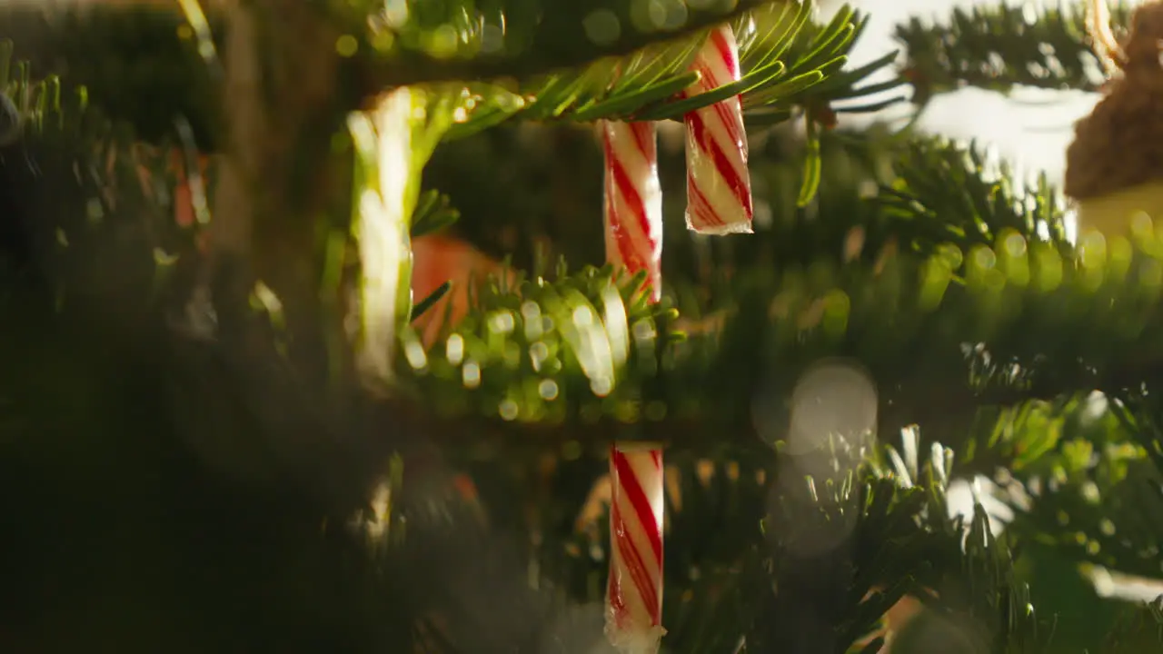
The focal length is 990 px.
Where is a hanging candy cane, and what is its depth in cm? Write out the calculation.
Position in the image: (718, 145)
Edges: (718, 27), (718, 232)
Span in pixels = 232 − 27 = 205 px
Physical span ≈ 4.2 cm
Distance from the camera = focal length × physical span ÷ span in pixels = 990 × 4.2 ÷ 205 = 20.3 cm
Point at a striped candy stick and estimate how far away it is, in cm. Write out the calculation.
Position in the image: (634, 456)
Edges: (630, 126), (634, 652)
Span in pixels = √((634 − 630)² + (652 − 126)²) = 526 px
Physical span ≈ 11.3 cm
Distance from the camera = focal length × physical span ÷ span in pixels = 990 × 11.3 ÷ 526 = 21.3 cm
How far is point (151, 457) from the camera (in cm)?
13.7
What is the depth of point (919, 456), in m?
0.225
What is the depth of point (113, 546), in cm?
13.8
